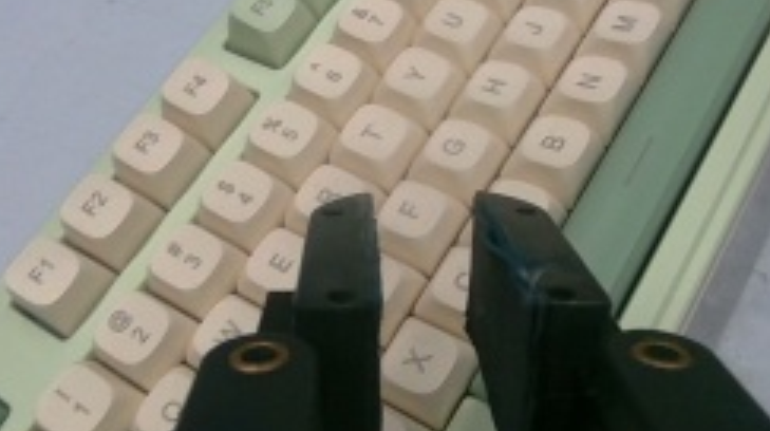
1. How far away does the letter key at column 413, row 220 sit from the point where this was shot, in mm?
About 147 millimeters.
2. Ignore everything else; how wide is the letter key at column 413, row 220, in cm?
It's about 1.6 centimeters across.
